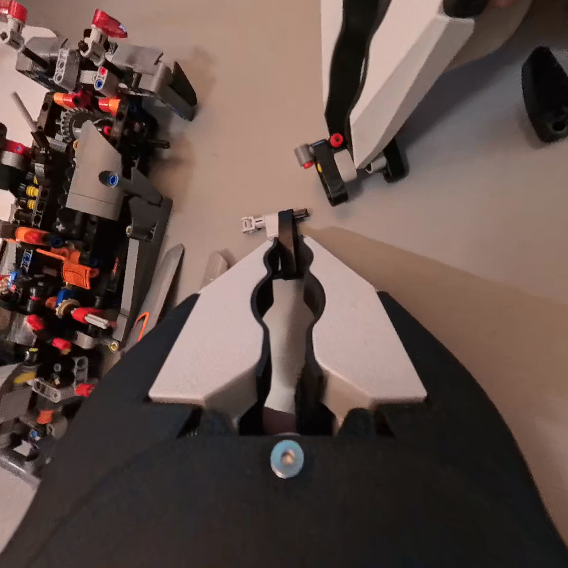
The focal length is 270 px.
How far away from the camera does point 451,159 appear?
13.0cm

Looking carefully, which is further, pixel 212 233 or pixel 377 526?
pixel 212 233

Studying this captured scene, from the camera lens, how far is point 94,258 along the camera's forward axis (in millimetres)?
167

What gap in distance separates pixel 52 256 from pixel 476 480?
21.1cm

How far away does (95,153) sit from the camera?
0.452 ft

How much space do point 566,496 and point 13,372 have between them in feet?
0.860

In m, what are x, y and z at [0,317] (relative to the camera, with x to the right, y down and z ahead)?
(-0.161, 0.018, 0.162)

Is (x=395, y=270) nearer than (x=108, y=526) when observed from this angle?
No

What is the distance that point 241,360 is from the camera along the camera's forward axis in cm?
7.3

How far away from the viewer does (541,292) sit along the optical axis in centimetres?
11.9

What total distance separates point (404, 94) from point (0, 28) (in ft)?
1.163

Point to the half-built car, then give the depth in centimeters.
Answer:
(69, 206), 14.1 centimeters

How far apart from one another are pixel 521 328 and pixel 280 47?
0.653 feet

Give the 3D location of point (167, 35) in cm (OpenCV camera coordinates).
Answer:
(-8.0, -17.3, 18.2)

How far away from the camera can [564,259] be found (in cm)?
11.7

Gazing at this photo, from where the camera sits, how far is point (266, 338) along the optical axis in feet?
0.259

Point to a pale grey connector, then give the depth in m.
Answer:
(256, 223), 0.155 m

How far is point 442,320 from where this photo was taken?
0.132 meters

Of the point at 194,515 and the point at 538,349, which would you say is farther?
the point at 538,349

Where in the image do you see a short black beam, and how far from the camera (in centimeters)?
(287,234), 14.4 centimeters
